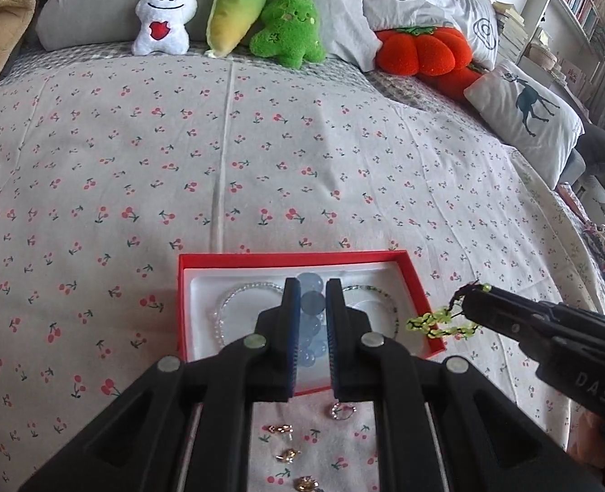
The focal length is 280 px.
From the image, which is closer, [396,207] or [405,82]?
[396,207]

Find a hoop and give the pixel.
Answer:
(339, 411)

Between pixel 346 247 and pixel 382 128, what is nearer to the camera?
pixel 346 247

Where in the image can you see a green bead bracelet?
(436, 325)

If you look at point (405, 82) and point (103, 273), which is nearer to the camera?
point (103, 273)

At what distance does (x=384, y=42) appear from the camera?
2.014ft

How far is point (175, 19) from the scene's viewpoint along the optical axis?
34.0 cm

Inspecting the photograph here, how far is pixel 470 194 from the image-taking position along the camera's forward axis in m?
0.414

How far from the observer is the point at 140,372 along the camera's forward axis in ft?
0.510

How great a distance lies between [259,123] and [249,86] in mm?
69

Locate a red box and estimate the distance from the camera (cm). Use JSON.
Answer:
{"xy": [184, 295], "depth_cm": 16.1}

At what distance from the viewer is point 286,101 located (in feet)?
1.118

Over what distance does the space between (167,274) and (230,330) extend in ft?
0.254

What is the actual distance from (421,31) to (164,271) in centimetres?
89.3

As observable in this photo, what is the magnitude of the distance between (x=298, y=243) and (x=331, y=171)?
11.2 cm

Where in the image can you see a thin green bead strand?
(387, 295)

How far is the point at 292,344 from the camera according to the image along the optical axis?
82 mm

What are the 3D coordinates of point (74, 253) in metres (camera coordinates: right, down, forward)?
(-0.196, 0.012, 0.181)

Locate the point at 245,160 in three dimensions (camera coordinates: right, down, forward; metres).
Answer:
(-0.065, -0.095, 0.298)

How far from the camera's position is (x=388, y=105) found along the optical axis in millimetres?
434

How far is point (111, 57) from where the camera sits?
13.37 inches

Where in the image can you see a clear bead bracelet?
(219, 319)
